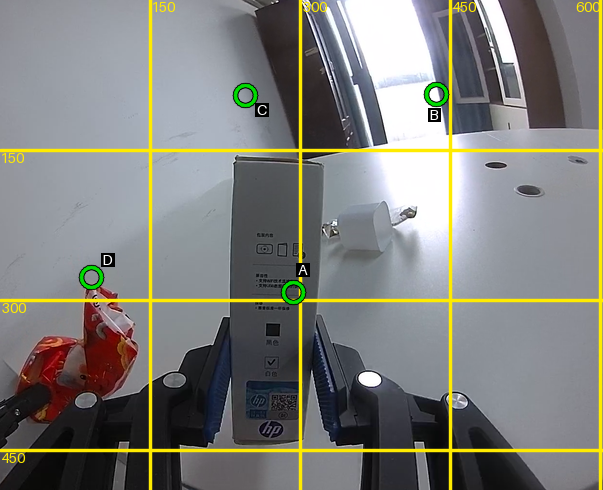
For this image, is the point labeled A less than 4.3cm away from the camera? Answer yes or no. No.
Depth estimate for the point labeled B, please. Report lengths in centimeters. 282.5cm.
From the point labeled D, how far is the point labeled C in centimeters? 151.8cm.
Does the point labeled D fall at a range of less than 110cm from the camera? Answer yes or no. Yes.
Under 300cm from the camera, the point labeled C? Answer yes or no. Yes.
